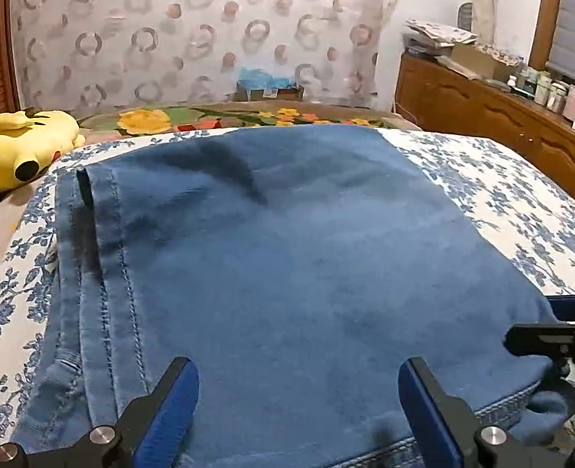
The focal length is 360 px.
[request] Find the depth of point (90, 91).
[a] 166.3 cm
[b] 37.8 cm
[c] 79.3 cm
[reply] a
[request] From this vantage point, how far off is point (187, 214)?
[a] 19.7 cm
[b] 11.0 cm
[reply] a
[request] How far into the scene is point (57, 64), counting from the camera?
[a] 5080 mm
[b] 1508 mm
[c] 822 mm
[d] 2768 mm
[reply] b
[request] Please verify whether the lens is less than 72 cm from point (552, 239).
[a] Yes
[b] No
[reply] a
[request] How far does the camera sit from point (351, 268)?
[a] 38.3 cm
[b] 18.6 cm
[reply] b
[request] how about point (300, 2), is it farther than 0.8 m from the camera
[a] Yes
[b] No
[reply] a
